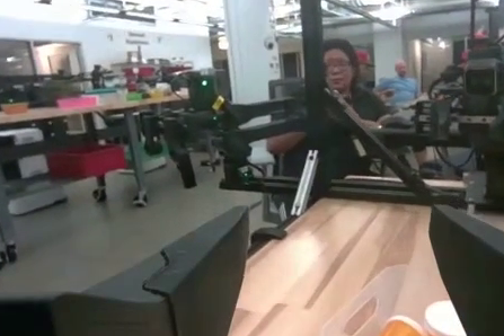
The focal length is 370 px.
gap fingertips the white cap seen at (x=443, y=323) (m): 0.23
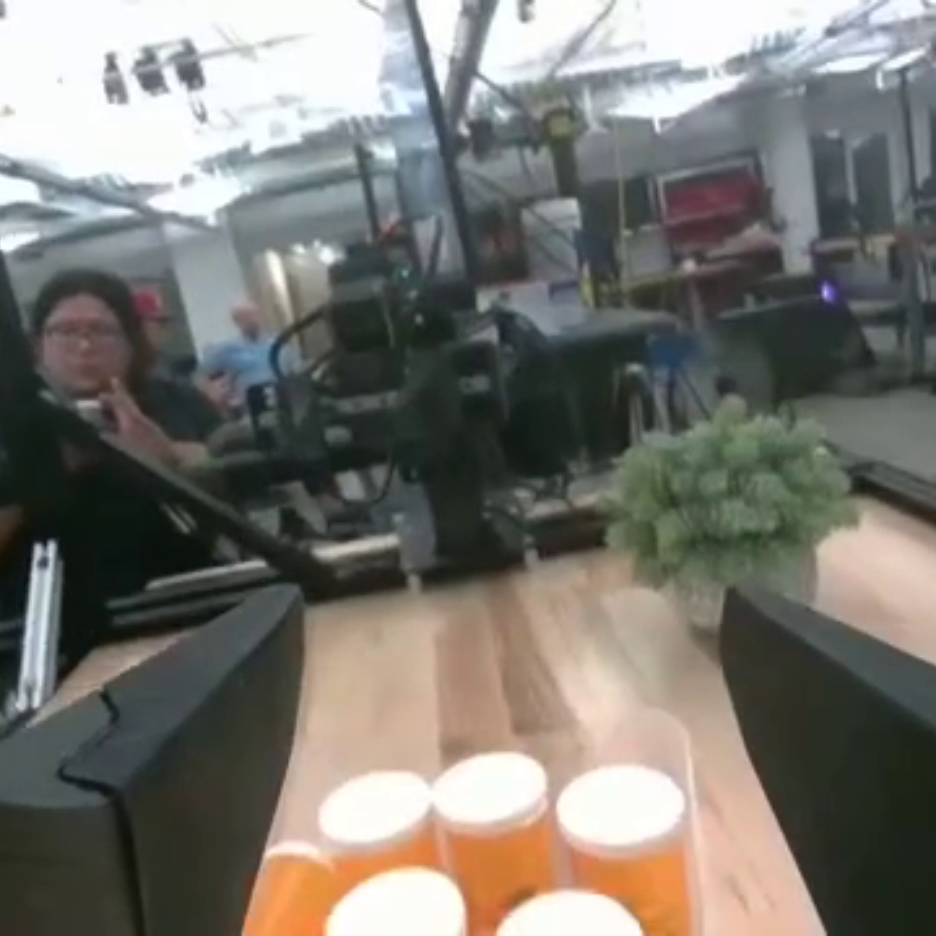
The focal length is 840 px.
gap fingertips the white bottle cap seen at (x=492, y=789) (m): 0.24
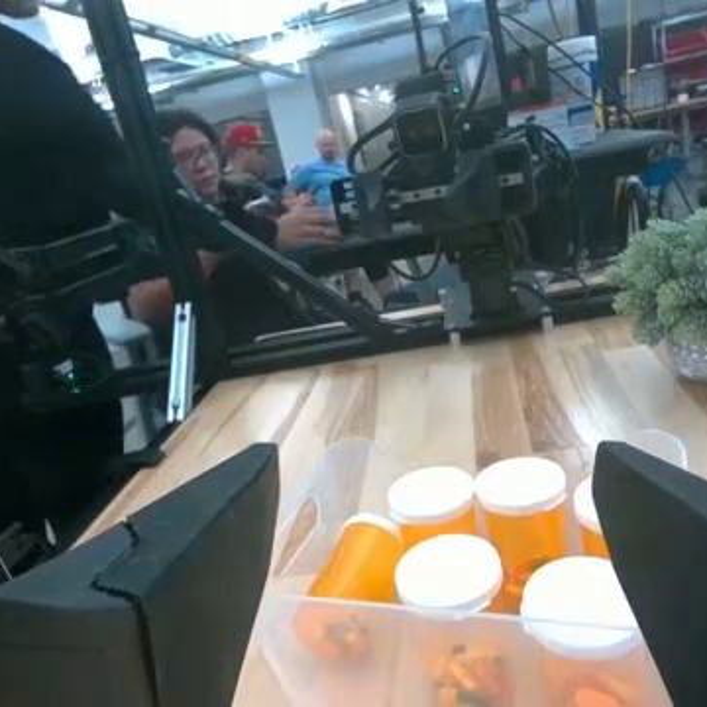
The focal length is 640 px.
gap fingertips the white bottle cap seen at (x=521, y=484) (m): 0.22
